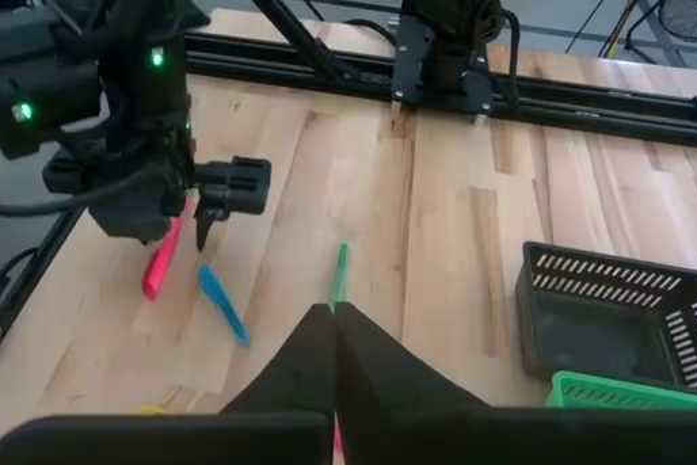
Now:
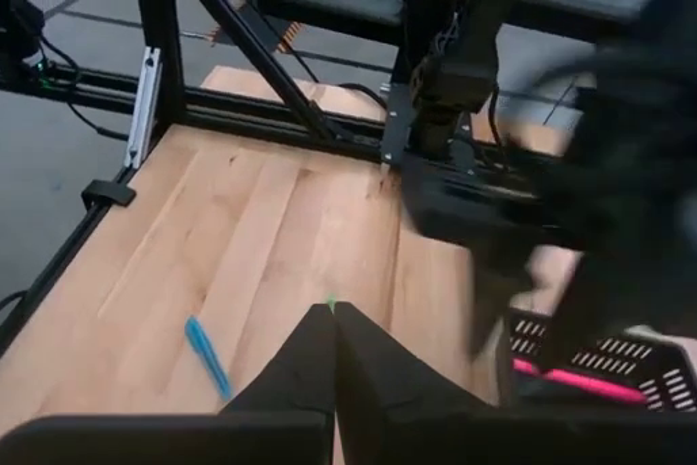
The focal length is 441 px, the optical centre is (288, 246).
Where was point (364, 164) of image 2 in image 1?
[374, 103]
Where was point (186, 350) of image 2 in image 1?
[200, 298]
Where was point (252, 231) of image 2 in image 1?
hidden
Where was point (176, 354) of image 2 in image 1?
[191, 303]
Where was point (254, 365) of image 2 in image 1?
[269, 310]
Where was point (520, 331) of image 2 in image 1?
[541, 266]
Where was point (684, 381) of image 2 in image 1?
out of view
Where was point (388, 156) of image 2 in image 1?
[399, 93]
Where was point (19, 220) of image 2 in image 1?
[29, 186]
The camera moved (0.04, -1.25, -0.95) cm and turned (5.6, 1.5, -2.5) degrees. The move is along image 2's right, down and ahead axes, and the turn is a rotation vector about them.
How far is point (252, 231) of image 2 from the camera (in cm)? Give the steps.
In image 1: hidden, so can't triangulate
Depth by eye: about 50.7 cm
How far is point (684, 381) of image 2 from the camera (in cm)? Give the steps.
In image 1: out of view, so can't triangulate
Depth by eye: about 36.4 cm
